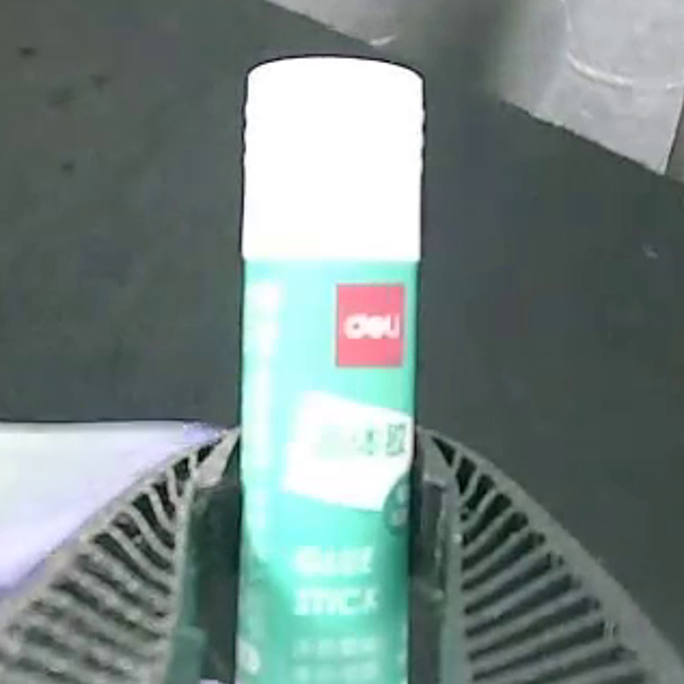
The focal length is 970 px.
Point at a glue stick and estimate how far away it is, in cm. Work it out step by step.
Position in the image: (331, 219)
Edge pixels: (240, 437), (412, 440)
Size in pixels = √((412 - 240)² + (440 - 437)²) = 172 px
Actual size ≈ 2.2 cm
Distance = focal length × actual size / size in pixels = 970 × 2.2 / 172 = 12.4 cm
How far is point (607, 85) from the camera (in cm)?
66.8
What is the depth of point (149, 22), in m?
0.467
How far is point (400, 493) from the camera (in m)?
0.126
